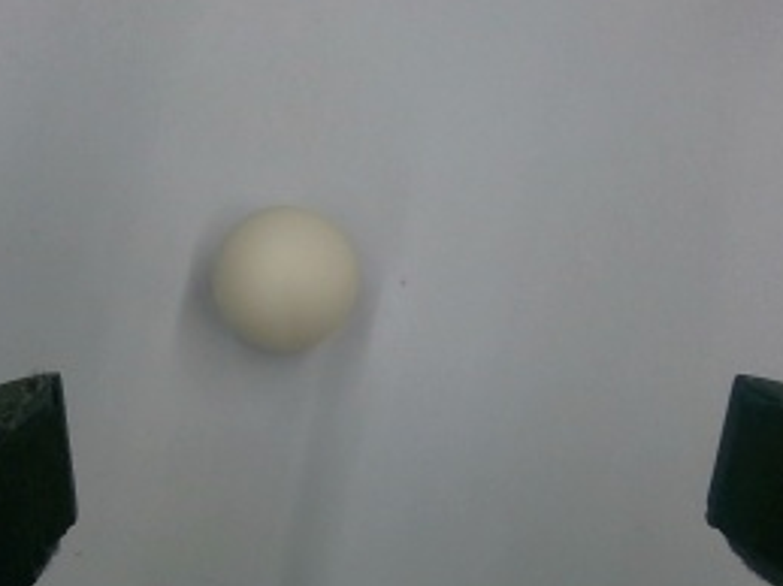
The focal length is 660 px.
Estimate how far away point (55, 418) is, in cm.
8.3
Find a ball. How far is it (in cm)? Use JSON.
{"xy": [285, 276], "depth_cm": 17.0}
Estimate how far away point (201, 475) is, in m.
0.201
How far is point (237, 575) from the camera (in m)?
0.199
